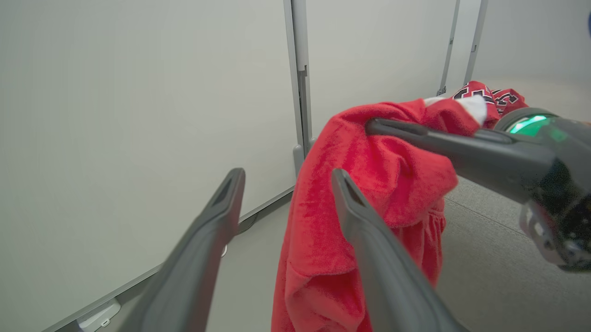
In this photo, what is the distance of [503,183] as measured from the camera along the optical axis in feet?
0.313

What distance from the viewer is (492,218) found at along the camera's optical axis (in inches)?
12.84

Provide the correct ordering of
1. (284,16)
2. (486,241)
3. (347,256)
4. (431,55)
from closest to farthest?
(347,256)
(486,241)
(284,16)
(431,55)

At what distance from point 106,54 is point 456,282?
2.494 ft

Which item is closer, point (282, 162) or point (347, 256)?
point (347, 256)

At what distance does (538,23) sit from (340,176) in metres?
1.524

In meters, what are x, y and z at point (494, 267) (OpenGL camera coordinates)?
(0.289, -0.157, -0.316)

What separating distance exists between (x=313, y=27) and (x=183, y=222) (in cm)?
70.0

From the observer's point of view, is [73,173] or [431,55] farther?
[431,55]

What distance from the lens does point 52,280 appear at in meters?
0.479

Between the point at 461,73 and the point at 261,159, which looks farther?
the point at 461,73

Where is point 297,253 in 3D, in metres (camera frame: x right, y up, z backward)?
(0.001, -0.045, -0.107)

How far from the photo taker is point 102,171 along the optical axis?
480mm

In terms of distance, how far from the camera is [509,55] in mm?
1091

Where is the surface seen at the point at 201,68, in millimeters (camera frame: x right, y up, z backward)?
(-226, 219, -539)

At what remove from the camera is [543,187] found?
0.286 feet

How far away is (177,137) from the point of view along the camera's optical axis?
21.89 inches

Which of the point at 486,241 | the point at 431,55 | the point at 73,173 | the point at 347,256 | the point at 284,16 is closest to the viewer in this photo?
the point at 347,256

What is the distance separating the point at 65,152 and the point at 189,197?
0.930 feet

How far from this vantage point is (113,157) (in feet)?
1.587

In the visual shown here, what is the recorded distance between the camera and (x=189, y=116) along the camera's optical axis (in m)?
0.557

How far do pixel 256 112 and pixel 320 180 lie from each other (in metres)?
0.592

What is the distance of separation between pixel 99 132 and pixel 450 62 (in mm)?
1701
